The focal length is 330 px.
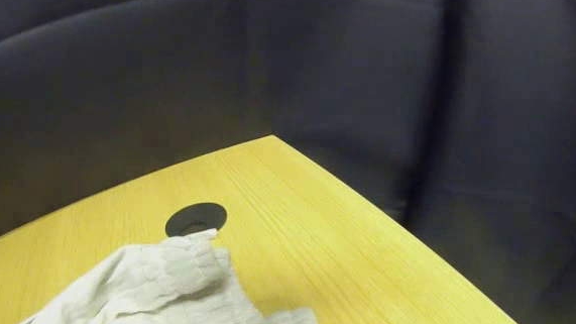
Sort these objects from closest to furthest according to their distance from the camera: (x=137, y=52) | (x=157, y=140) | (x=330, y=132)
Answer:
(x=137, y=52), (x=157, y=140), (x=330, y=132)

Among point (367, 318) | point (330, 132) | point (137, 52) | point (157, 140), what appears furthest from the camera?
point (330, 132)

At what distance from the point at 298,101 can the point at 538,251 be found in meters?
0.414

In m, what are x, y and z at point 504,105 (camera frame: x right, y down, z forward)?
(0.287, -0.108, 0.362)

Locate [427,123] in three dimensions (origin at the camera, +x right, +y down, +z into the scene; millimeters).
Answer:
(206, -75, 454)

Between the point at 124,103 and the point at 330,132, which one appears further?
the point at 330,132

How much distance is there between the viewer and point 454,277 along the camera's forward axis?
0.197 meters

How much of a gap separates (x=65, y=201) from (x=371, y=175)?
417 mm

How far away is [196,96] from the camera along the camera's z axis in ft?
1.060

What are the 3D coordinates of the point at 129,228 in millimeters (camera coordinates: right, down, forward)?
(-145, 62, 264)

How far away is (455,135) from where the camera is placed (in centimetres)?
42.6

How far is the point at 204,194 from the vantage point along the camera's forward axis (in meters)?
0.305

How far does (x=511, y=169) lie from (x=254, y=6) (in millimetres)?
383

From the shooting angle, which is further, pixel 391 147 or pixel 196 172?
pixel 391 147

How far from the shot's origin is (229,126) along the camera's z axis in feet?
1.213

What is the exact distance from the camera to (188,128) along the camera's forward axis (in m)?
0.344

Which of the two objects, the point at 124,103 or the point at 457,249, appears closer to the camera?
the point at 124,103

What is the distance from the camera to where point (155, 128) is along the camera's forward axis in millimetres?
321

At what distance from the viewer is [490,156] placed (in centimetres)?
39.1

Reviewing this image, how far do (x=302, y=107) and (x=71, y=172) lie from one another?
278 mm

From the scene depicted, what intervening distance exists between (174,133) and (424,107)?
0.351 m

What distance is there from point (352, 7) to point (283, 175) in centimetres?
23.7

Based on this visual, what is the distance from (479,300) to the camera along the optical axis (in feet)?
0.576
